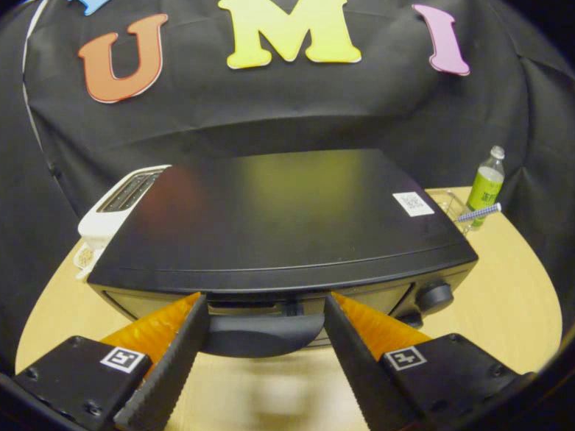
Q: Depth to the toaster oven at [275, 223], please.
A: Estimated at 20.3cm.
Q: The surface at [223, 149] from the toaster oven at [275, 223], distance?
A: It comes to 47.9cm.
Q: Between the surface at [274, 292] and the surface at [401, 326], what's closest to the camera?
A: That's the surface at [401, 326].
